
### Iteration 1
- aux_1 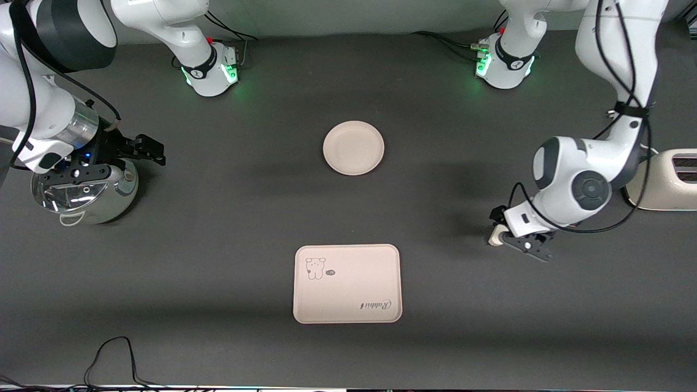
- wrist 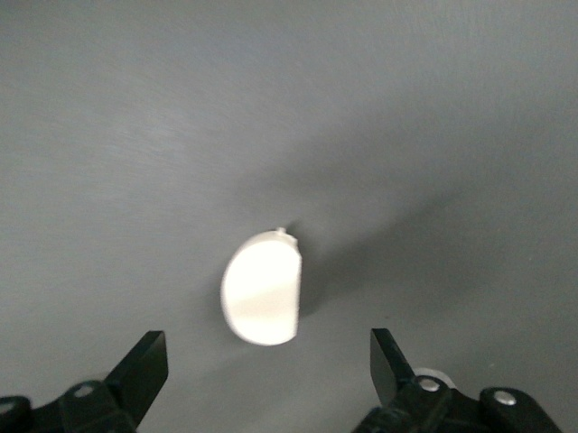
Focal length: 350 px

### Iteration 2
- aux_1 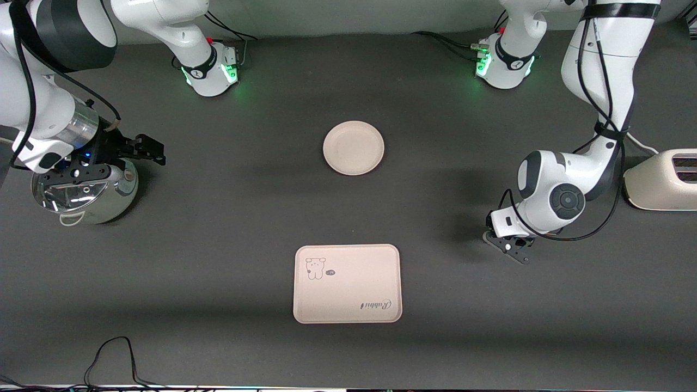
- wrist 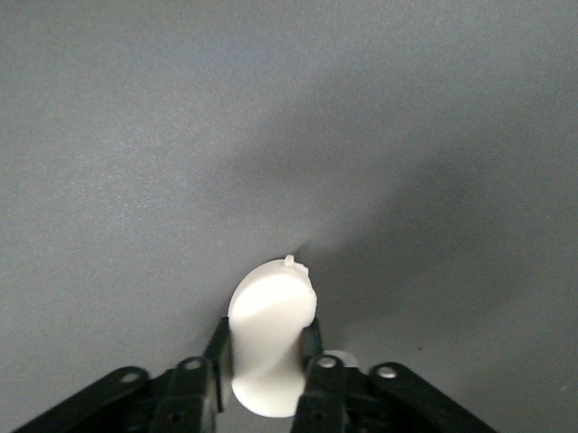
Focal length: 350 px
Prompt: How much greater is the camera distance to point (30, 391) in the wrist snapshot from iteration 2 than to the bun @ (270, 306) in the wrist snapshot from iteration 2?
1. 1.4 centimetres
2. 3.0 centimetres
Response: 2.

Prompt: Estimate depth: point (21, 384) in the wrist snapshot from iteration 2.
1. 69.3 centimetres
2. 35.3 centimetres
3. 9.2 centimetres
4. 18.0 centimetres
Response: 4.

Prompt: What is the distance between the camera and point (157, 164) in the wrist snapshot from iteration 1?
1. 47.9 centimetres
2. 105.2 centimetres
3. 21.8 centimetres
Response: 3.

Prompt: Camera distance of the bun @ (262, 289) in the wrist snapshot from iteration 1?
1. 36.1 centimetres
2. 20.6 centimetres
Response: 2.

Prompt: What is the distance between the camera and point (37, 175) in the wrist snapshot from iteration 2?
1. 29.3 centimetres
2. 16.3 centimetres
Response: 2.

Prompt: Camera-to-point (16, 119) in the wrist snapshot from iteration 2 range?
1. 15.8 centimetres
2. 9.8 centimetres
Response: 1.

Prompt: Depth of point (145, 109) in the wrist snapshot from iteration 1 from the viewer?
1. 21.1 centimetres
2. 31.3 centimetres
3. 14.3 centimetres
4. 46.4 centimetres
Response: 1.

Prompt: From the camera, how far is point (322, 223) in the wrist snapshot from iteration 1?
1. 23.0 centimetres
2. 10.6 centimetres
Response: 1.

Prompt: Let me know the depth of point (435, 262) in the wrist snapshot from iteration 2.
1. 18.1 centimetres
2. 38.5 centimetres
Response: 1.

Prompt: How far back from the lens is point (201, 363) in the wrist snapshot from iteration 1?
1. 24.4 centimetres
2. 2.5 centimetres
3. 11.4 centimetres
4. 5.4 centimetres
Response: 1.

